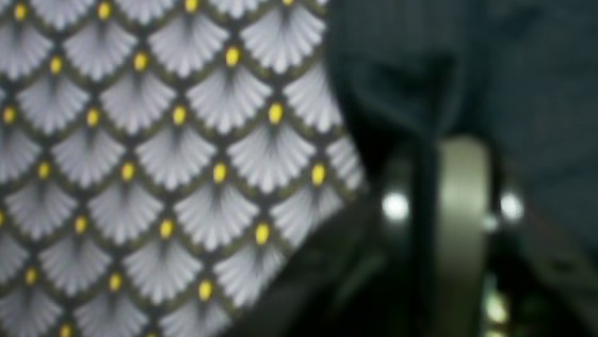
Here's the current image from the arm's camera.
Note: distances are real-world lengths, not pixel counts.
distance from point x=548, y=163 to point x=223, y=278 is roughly 11.4 cm
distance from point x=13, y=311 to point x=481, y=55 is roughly 19.9 cm
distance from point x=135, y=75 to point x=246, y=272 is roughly 8.5 cm
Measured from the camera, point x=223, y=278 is 20.2 cm away.
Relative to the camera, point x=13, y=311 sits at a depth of 24.6 cm.
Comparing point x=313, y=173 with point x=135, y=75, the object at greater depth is point x=135, y=75.
